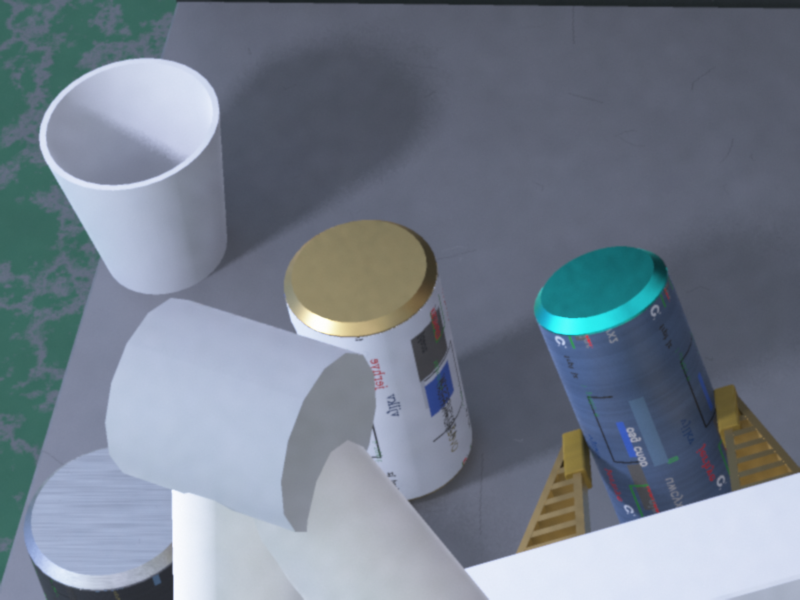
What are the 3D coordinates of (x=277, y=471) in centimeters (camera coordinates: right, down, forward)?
(-3.4, 4.8, 90.7)

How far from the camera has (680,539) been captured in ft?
3.730

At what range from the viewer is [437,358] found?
1386 mm

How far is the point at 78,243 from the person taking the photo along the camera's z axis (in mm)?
2582

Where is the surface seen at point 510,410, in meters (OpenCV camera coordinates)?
(0.050, 0.050, 1.467)

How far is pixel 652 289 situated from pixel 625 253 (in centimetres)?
2.8

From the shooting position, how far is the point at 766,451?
120.5cm

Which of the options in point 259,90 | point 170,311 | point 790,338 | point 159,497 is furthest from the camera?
point 259,90

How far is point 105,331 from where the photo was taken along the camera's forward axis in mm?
1535

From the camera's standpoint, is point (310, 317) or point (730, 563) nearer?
point (730, 563)

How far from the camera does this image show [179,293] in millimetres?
1544

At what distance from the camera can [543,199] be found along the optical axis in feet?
5.084

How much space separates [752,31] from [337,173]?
0.218 meters

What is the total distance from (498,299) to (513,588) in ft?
1.240

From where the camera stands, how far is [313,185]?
157.9cm

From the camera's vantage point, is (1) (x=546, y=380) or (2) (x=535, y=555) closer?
(2) (x=535, y=555)

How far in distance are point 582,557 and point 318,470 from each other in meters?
0.242
